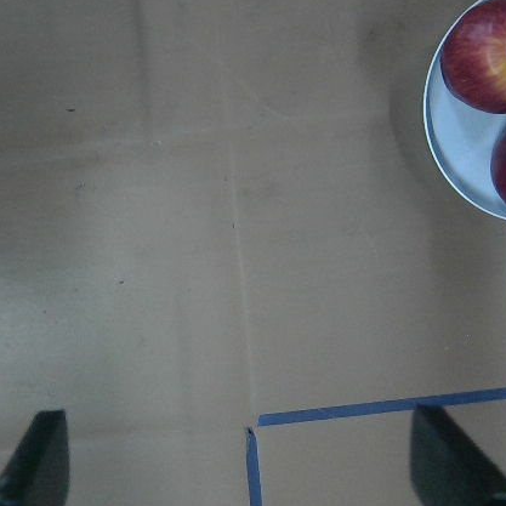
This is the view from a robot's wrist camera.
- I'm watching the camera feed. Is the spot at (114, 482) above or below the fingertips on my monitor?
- Below.
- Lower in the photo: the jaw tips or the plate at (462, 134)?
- The jaw tips.
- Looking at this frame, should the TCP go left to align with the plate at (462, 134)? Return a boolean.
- false
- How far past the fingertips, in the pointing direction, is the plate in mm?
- Approximately 286 millimeters.
